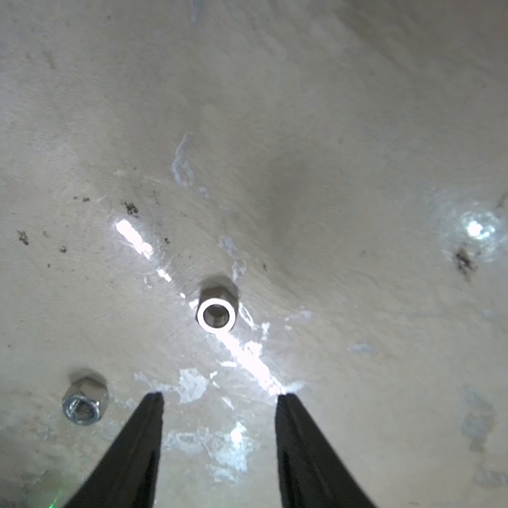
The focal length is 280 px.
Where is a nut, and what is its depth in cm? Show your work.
Location: (84, 404)
Opposite edges: (67, 390), (103, 412)
Size in pixels = sqrt((103 - 67)**2 + (412 - 390)**2) = 42 px
Physical size ~ 1.9 cm
Distance from the camera = focal length * physical size / size in pixels = 280 * 1.9 / 42 = 12.7 cm
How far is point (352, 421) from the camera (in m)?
0.139
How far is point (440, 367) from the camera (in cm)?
12.7
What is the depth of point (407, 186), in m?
0.103
